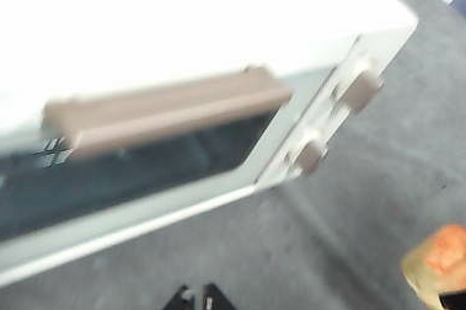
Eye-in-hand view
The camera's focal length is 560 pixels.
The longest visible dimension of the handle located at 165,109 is 0.135 meters.
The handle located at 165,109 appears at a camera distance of 0.267 meters.
